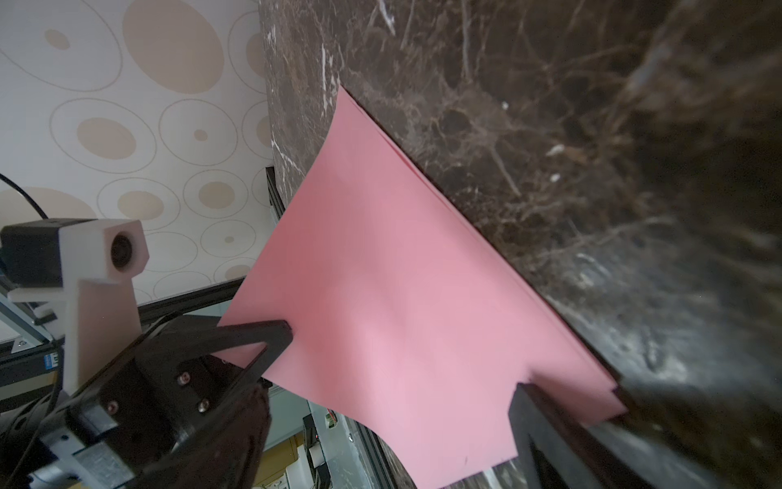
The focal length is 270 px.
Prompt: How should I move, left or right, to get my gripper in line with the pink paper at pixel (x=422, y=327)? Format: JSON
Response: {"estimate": "right"}

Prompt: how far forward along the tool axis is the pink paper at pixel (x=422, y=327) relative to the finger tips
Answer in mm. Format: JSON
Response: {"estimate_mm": 46}

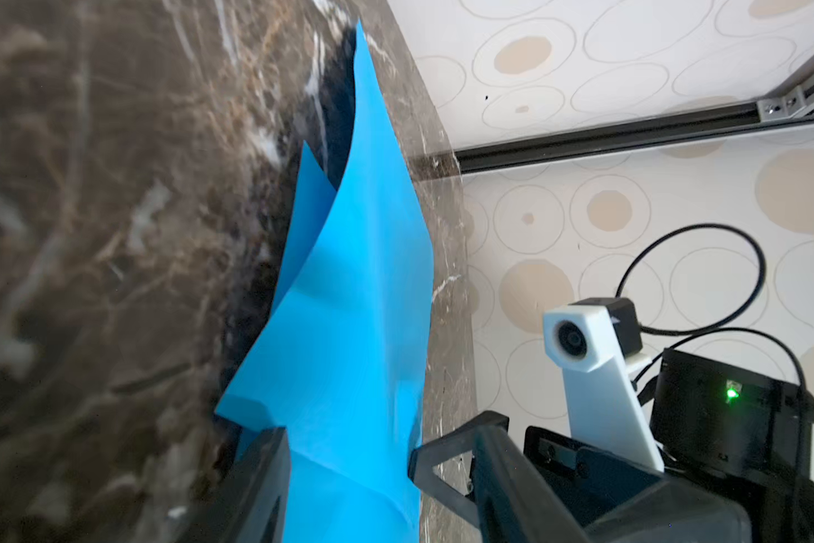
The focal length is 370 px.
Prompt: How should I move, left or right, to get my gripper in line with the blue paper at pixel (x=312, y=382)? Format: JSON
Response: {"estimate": "left"}

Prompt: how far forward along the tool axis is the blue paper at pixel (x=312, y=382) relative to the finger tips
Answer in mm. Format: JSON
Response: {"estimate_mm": 25}

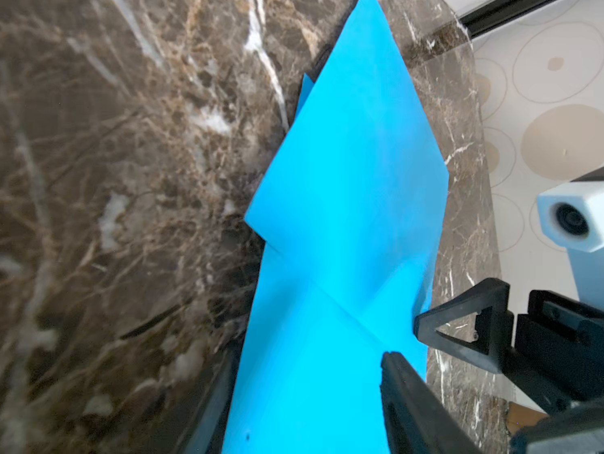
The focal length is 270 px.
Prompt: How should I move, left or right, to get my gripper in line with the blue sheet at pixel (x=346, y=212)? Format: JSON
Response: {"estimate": "right"}

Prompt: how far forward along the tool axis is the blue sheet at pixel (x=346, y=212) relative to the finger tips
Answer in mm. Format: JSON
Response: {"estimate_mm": 76}

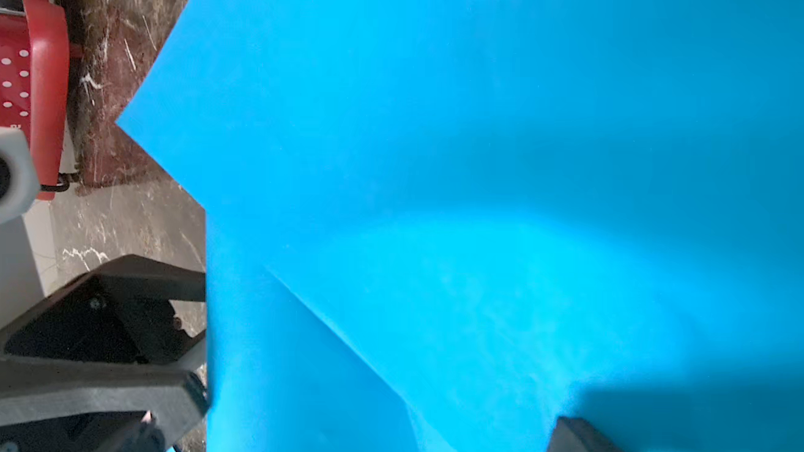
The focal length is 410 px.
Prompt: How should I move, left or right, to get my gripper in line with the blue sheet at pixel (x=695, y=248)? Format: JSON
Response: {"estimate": "right"}

